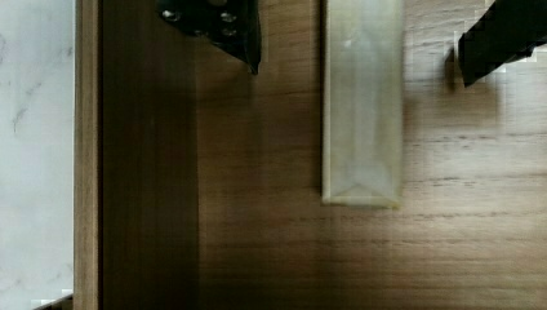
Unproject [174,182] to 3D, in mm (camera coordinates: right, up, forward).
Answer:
(-47, -14, 180)

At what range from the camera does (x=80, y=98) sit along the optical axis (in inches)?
5.03

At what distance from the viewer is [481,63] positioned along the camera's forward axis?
0.497 feet

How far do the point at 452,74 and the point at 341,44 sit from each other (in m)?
0.061

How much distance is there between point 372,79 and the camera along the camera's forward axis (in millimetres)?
161

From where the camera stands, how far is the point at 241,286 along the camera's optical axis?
0.197 meters

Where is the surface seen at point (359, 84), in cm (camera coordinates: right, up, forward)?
(3.2, 2.7, 16.2)

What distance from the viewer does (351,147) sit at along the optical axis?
0.160m

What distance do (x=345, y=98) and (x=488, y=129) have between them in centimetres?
7.2

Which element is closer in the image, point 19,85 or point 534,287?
point 534,287

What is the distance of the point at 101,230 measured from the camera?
12.5 centimetres

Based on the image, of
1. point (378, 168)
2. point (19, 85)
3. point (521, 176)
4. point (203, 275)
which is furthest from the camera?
point (19, 85)

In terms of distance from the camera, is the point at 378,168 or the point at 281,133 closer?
the point at 378,168

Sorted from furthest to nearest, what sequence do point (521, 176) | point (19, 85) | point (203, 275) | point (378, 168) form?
point (19, 85), point (203, 275), point (521, 176), point (378, 168)

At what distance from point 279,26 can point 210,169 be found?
0.082 meters

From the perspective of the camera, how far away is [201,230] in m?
0.203

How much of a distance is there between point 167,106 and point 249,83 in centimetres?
4.7

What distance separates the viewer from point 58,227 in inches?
9.94

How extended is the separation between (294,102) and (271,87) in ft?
0.048

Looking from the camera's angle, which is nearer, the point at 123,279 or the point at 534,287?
the point at 123,279

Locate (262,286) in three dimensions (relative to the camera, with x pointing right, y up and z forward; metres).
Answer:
(-0.008, -0.066, 0.195)

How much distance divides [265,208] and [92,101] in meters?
0.099

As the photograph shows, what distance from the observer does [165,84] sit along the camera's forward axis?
17.7 cm
